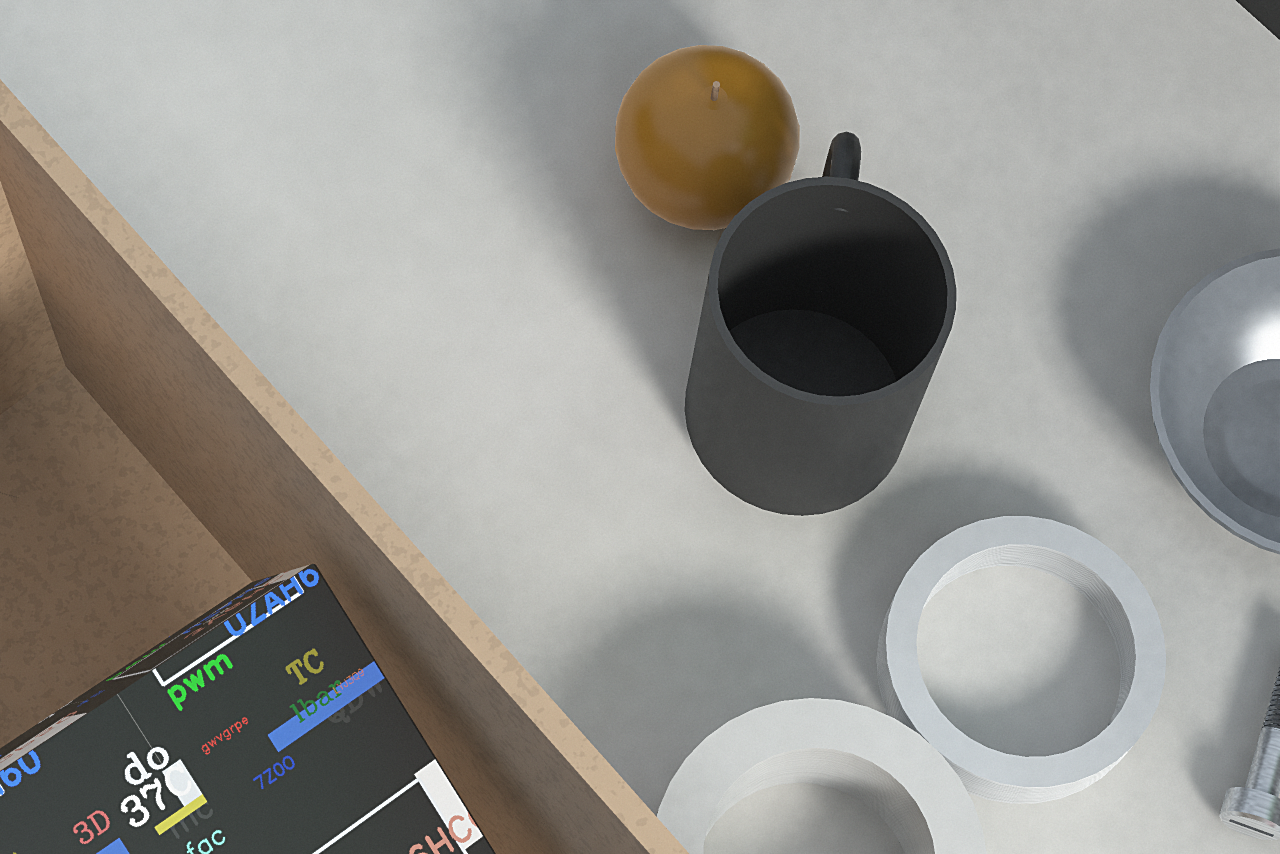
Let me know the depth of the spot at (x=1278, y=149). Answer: 42.1 inches
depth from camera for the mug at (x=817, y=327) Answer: 40.4 inches
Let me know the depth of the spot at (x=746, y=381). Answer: 36.0 inches
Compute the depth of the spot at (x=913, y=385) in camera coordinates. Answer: 36.0 inches
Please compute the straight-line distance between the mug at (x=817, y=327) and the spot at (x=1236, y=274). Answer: 5.9 inches
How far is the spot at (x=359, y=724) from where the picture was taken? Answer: 31.1 inches
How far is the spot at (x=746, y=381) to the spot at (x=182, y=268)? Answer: 9.2 inches
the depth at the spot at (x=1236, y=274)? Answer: 39.7 inches
